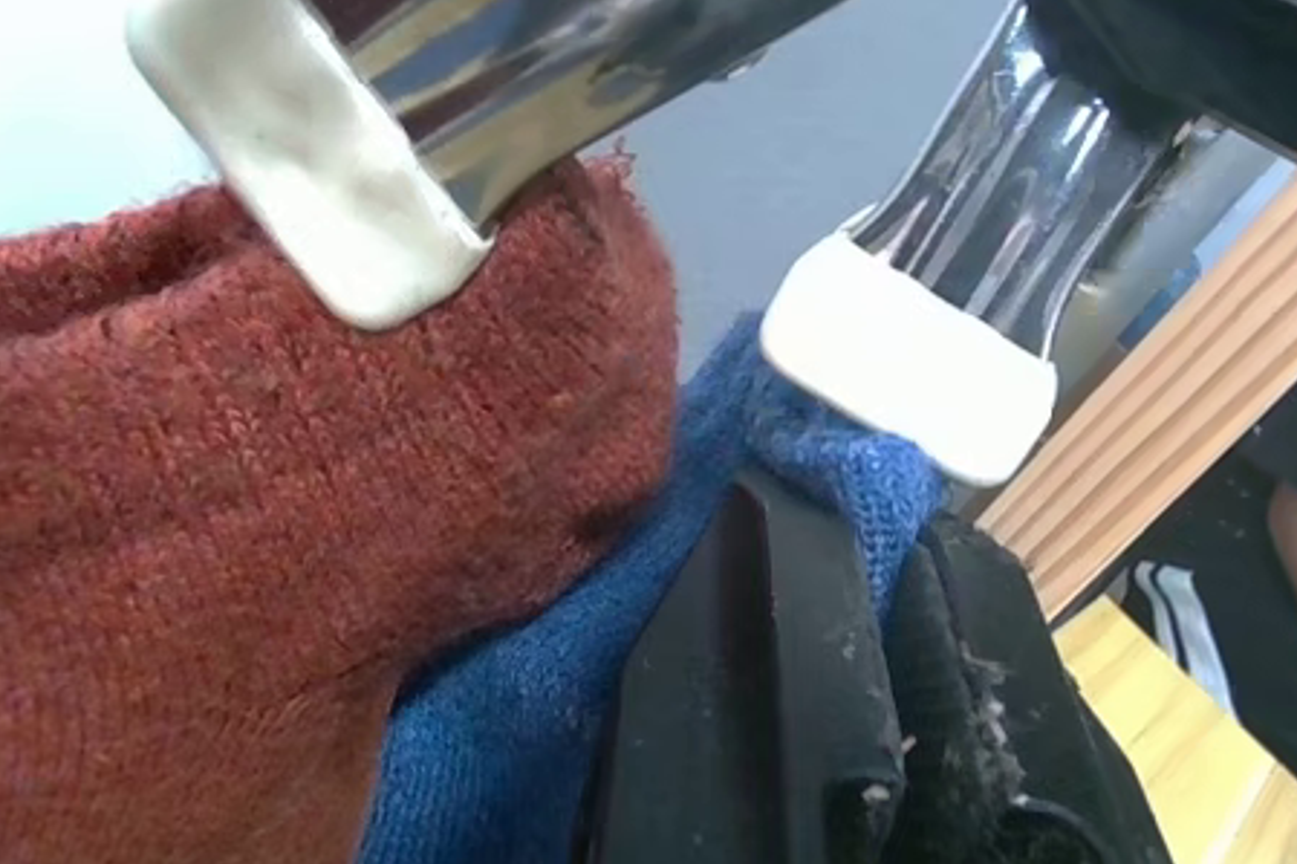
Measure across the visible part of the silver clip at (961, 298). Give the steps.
True size ≈ 3.0 cm
Edges: (860, 421), (1118, 110)
Size in the image = √((1118 - 860)² + (421 - 110)²) = 404 px
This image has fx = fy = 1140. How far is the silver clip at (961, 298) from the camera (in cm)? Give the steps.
Depth = focal length × true size / size in the image = 1140 × 3.0 / 404 = 8.5 cm
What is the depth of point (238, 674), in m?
0.076
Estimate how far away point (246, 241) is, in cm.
6.8
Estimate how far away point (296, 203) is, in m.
0.063
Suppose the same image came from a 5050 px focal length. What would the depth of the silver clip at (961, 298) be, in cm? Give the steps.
Depth = focal length × true size / size in the image = 5050 × 3.0 / 404 = 37.5 cm
